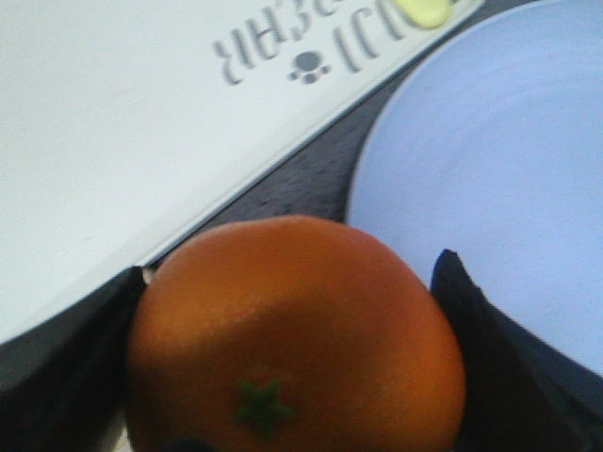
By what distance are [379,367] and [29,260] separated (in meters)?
0.20

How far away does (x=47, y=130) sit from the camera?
0.799ft

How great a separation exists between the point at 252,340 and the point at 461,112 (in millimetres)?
177

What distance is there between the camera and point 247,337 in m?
0.08

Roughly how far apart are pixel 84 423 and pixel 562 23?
24.1 centimetres

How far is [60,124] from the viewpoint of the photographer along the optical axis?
244 mm

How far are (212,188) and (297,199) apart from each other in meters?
0.04

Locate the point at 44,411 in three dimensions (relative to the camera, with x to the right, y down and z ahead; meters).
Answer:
(-0.038, 0.030, 0.068)

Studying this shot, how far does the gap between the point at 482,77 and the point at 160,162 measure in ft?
0.53

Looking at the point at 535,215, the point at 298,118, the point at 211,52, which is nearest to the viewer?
the point at 535,215

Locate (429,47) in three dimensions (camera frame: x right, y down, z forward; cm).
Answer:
(6.5, -8.1, 23.7)

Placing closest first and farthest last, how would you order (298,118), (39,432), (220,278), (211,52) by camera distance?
(39,432), (220,278), (298,118), (211,52)

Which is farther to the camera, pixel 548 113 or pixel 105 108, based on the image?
pixel 105 108

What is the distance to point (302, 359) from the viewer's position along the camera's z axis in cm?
8.0

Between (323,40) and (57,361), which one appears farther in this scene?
(323,40)

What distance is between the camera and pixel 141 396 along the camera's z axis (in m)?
0.09

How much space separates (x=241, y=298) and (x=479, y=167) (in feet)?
0.55

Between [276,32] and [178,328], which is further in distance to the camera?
[276,32]

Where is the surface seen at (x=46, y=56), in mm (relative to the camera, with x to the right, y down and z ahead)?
(-142, -83, 259)

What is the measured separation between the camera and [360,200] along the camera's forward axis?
187mm

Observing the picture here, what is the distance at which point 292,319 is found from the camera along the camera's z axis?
0.08 meters

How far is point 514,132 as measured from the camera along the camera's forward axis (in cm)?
22.2

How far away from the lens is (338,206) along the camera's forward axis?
21.9 centimetres
